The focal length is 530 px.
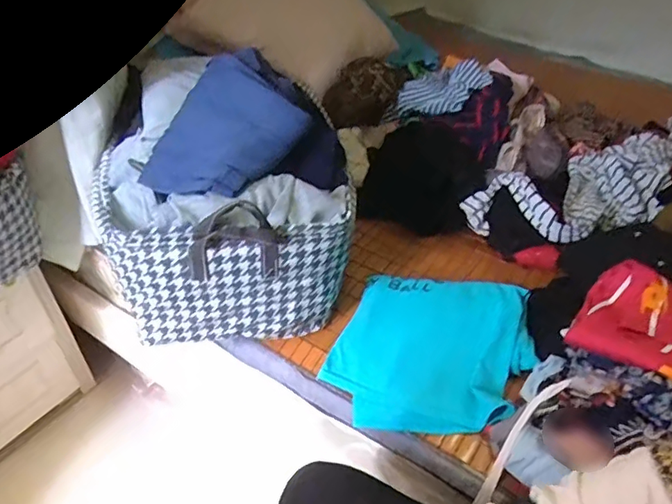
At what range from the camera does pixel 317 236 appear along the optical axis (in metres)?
0.646

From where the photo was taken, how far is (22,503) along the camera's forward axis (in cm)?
105.7

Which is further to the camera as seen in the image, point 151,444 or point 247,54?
point 151,444

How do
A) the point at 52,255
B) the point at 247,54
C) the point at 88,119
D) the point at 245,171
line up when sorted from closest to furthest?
the point at 245,171 < the point at 247,54 < the point at 88,119 < the point at 52,255

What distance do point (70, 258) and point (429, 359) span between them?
65.5cm

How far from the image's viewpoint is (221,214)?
0.595 metres

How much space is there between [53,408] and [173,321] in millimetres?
684

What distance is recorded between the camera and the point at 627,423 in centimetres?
49.4

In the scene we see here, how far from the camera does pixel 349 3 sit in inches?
54.33

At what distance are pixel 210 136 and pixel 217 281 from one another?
0.575 ft

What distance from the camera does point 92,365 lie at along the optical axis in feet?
4.025

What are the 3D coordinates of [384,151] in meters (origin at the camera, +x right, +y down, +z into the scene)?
(0.096, -0.199, 1.050)

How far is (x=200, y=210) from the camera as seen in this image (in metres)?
0.612

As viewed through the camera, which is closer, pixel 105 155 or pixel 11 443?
pixel 105 155

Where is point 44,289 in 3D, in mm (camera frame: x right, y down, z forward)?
(-566, 74, 1027)

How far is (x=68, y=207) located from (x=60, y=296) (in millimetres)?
274

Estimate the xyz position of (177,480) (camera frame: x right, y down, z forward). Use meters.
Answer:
(-0.308, 0.443, 1.026)

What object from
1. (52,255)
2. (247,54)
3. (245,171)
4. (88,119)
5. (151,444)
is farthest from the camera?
(151,444)

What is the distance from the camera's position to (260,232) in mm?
626

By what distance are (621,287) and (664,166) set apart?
556mm

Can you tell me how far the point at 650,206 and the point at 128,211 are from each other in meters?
0.900

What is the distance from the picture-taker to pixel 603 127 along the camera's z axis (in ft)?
3.456
